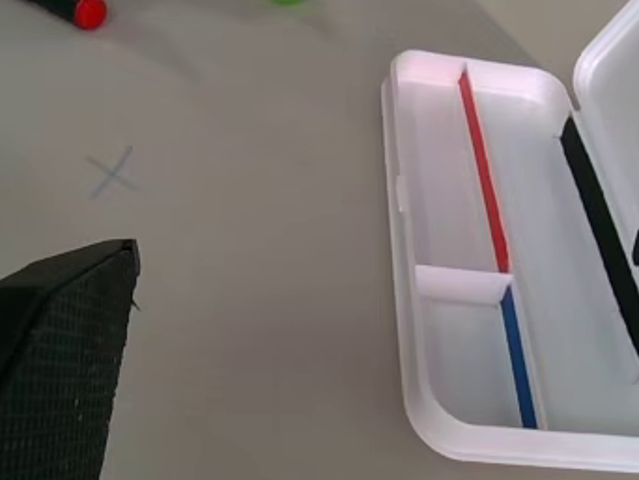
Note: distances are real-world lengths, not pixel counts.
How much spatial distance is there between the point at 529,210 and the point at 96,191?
0.174 meters

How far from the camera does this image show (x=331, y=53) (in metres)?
0.370

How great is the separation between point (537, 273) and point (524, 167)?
0.066 metres

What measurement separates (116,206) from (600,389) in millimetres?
179

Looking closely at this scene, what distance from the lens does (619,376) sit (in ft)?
0.830

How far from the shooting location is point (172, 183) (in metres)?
0.278

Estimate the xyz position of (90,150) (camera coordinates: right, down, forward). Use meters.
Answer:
(-0.089, -0.035, 0.286)

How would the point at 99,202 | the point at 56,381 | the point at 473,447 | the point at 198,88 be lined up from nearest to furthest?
the point at 56,381
the point at 473,447
the point at 99,202
the point at 198,88

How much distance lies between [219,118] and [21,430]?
0.258 meters

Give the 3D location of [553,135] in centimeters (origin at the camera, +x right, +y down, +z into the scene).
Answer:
(11.3, -5.0, 34.9)

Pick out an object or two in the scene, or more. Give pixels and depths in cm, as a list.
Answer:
- faint pencilled cross [114,172]: 27.8 cm

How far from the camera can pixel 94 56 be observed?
33.7 cm

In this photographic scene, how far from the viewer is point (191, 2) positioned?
0.386m

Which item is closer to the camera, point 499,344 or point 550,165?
point 499,344

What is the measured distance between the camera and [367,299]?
254mm

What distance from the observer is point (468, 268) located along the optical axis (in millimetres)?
277

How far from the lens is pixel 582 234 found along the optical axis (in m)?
0.302

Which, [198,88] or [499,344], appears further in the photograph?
[198,88]
